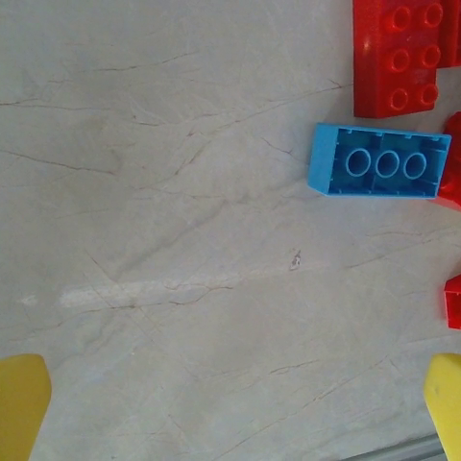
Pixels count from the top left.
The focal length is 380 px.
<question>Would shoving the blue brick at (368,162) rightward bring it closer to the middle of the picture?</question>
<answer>no</answer>
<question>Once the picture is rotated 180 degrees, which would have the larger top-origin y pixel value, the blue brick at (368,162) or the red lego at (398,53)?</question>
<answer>the red lego</answer>
